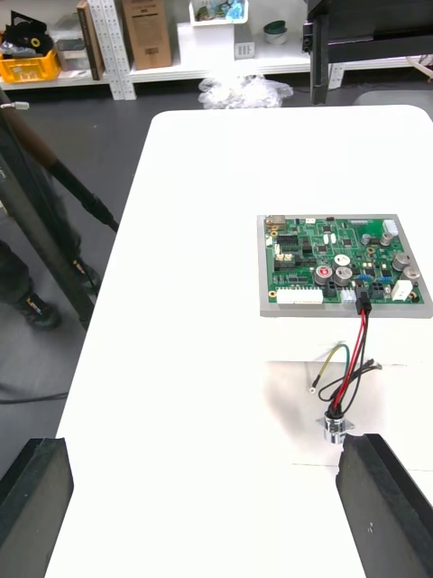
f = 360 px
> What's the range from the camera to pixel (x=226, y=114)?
~96.8 cm
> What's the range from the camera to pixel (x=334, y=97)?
~224.6 cm
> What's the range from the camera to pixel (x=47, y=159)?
~79.4 cm
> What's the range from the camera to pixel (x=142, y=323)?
~58.3 cm
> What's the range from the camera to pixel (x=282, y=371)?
~52.2 cm
